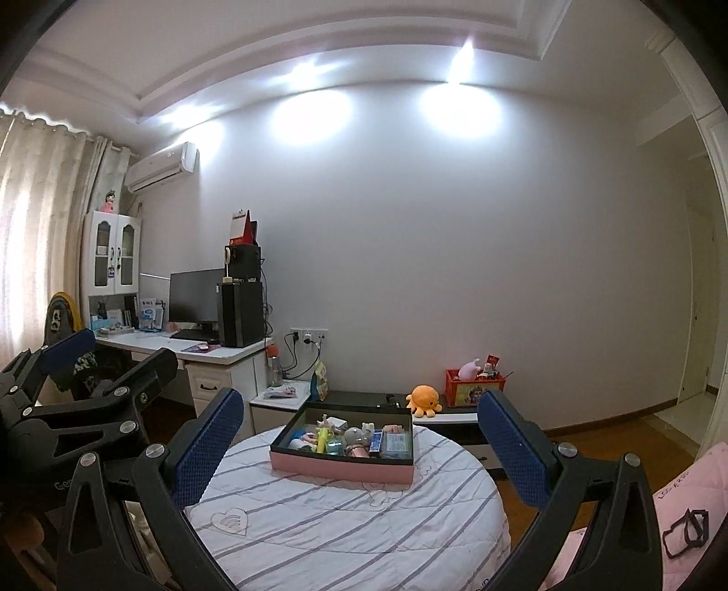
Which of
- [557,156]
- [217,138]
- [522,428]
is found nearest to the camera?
[522,428]

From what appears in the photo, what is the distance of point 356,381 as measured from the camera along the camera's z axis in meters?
1.70

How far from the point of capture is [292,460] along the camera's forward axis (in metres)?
0.47

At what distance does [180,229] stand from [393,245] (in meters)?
1.65

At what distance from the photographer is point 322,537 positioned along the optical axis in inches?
12.14

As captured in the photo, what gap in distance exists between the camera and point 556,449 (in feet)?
0.22

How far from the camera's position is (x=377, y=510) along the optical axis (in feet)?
1.23

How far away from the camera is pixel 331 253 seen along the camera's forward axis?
5.438 feet

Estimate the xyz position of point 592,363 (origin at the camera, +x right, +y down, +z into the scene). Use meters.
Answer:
(1.660, 0.369, 1.449)

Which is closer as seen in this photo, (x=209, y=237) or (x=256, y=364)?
(x=256, y=364)

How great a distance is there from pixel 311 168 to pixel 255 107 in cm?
84.1

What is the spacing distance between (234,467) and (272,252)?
4.794 feet

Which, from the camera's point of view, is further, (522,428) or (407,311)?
(407,311)

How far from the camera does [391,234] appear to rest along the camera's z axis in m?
1.60

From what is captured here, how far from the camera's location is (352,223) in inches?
63.97

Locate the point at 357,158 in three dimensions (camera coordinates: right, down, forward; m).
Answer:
(-0.004, -0.964, 1.589)

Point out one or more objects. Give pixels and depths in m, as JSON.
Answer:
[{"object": "blue patterned box", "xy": [376, 441], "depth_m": 0.533}]

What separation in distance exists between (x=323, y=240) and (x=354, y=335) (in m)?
0.60
